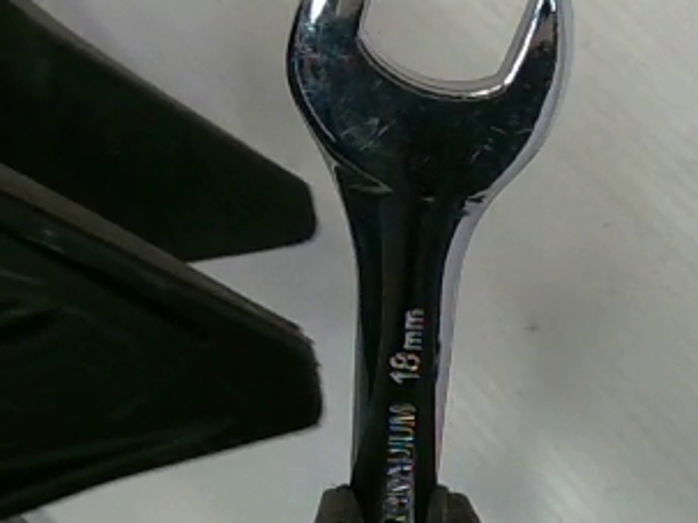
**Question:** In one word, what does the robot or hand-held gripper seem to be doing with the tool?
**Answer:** Grasping

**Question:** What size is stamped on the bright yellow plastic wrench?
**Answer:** It's shiny silver metal, marked 18mm

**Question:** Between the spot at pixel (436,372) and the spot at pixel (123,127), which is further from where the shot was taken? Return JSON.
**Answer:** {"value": "spot at pixel (123,127)"}

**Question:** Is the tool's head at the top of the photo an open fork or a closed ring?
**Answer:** An open fork

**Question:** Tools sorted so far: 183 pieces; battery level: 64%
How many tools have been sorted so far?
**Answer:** 183 pieces

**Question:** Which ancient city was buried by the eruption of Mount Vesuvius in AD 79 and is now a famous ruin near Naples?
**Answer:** Pompeii was buried by the eruption of Mount Vesuvius.

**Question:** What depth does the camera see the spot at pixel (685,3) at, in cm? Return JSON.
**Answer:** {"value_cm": 24.1}

